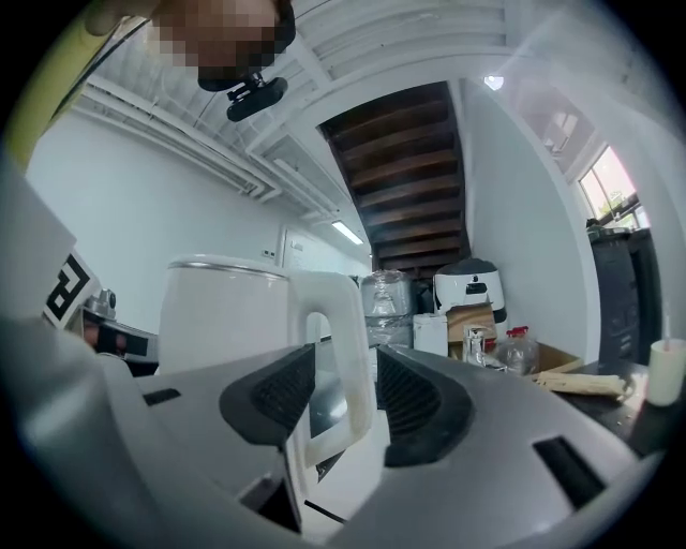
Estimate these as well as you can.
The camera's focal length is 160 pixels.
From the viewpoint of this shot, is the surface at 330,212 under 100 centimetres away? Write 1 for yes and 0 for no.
0
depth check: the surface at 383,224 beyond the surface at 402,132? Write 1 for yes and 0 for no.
1
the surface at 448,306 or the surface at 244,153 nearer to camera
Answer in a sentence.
Depth-wise, of the surface at 448,306 and the surface at 244,153, the nearer is the surface at 448,306.
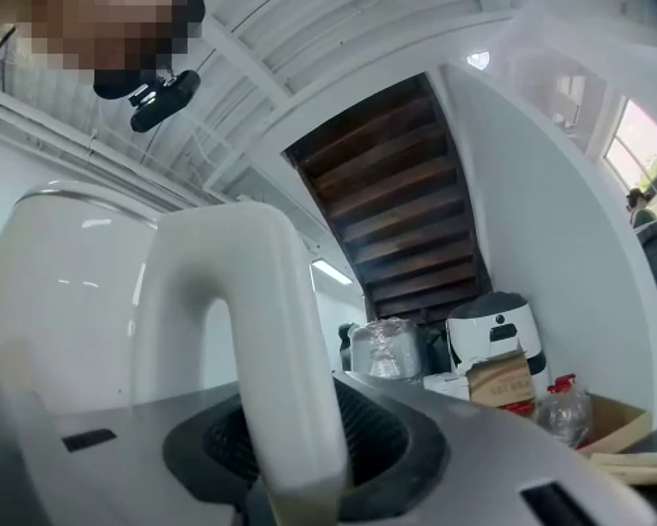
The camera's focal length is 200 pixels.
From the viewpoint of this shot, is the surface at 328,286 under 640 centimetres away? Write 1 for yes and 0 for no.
1
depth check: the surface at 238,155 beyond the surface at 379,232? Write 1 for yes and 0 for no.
0
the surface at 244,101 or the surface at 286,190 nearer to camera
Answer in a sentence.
Depth-wise, of the surface at 244,101 and the surface at 286,190, the nearer is the surface at 244,101.
